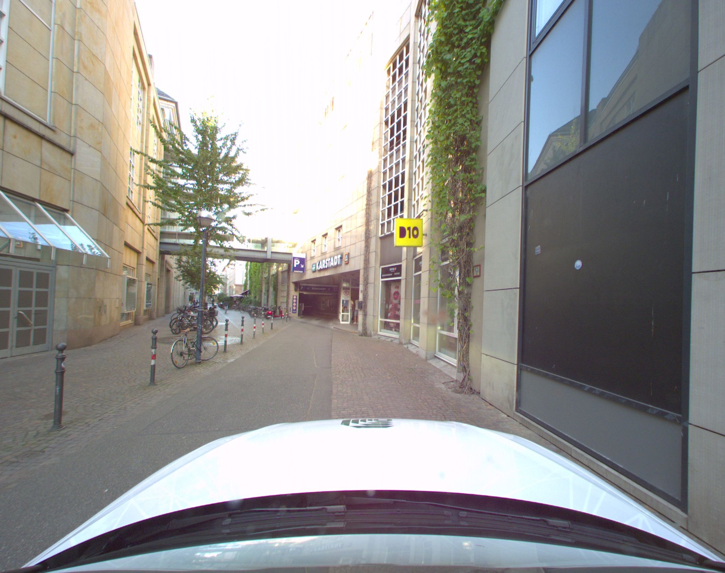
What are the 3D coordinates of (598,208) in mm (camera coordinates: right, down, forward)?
(2235, -720, 2992)

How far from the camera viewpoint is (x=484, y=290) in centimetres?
524

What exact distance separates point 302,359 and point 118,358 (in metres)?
4.74

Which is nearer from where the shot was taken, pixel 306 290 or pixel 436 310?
pixel 436 310

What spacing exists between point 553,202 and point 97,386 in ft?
25.4

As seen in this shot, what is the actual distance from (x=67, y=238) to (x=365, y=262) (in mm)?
10414

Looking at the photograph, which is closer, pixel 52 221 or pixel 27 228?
pixel 27 228

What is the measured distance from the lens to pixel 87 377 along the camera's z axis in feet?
20.1

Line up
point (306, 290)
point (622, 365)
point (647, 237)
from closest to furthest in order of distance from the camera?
1. point (647, 237)
2. point (622, 365)
3. point (306, 290)

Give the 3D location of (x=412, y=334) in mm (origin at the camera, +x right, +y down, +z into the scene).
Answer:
(1877, 1784, 11600)

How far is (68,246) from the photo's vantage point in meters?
8.83

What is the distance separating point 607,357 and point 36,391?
8.06 m

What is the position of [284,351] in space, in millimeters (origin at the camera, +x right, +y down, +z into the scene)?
(-2494, 2069, 9886)

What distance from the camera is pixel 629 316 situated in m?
2.60

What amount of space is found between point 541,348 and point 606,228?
1503mm

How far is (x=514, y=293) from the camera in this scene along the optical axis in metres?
4.26

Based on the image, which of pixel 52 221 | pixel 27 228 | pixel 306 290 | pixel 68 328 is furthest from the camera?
pixel 306 290

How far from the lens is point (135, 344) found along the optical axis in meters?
10.3

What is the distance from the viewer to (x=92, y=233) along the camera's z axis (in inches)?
375

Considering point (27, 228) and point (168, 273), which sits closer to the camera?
point (27, 228)

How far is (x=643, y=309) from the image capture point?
8.01 feet

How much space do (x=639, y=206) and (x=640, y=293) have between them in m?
0.71

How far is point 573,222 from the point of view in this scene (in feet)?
10.9
